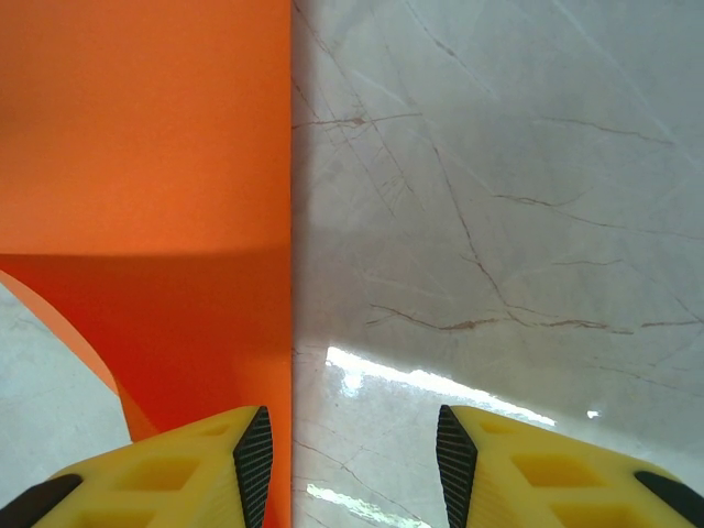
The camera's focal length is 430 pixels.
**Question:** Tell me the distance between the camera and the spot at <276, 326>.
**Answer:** 11.8 cm

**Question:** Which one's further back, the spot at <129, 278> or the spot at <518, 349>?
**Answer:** The spot at <129, 278>

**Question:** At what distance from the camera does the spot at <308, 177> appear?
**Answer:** 10.6 cm

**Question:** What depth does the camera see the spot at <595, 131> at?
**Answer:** 8.4 cm

